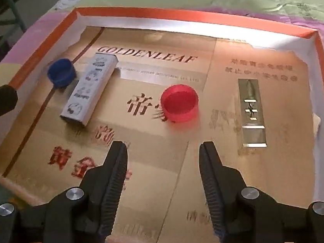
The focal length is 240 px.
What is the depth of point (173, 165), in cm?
17.0
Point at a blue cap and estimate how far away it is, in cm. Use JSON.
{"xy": [61, 72], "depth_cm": 23.0}
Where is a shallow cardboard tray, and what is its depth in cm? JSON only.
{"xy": [319, 69], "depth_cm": 19.2}
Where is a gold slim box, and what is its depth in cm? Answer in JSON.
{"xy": [250, 111], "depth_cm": 16.9}
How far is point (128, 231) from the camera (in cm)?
14.1
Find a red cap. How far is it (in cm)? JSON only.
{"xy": [180, 103], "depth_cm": 19.0}
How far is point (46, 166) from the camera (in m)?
0.179
